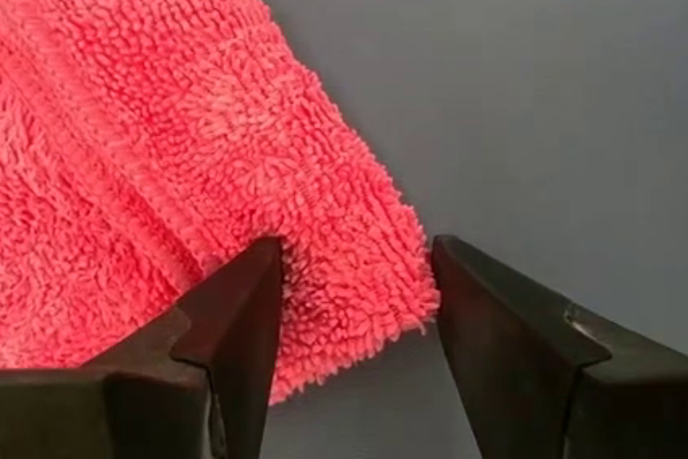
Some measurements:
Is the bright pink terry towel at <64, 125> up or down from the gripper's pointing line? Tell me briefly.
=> Shift up.
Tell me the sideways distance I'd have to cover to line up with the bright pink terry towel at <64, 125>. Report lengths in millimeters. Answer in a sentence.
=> Measured sideways from the fingers, the position of the bright pink terry towel at <64, 125> is 66 mm to the left.
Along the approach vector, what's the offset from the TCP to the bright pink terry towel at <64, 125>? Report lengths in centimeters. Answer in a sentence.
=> The gripper's remaining advance to be level with the bright pink terry towel at <64, 125> is 2.2 cm.
